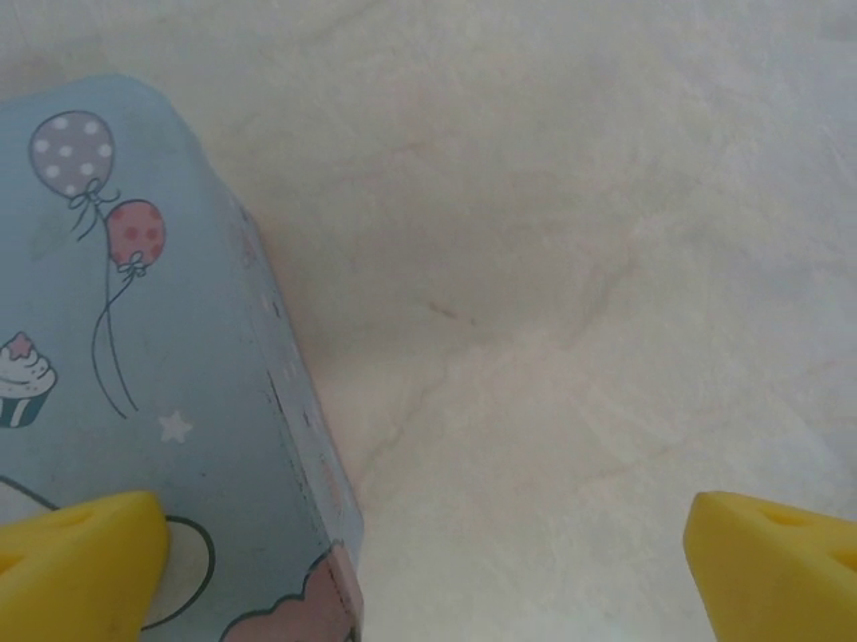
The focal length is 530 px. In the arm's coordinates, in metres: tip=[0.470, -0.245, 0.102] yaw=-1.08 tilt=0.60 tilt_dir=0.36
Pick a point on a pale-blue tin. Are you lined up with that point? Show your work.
Pale-blue tin: at (119, 333)
Going straight down, the gripper lands at: (402, 465)
Error right in the image ≈ -0.055 m
Error up in the image ≈ 0.034 m
Image right, in the arm's axes = (cos(yaw), sin(yaw)) = (cos(-1.08), sin(-1.08)) = (0.471, -0.882)
Image up, in the arm's axes = (-sin(yaw), cos(yaw)) = (0.882, 0.471)
Move = error right × image right + error up × image up = -0.055 × (0.471, -0.882) + 0.034 × (0.882, 0.471) = (0.004, 0.065) m
New position = tip + move = (0.470, -0.245) + (0.004, 0.065) = (0.474, -0.180) m
Distance to move = √(0.004² + 0.065²) = 0.065 m
Lined up (within 0.02 m)? 0.065 ≥ 0.02, so no
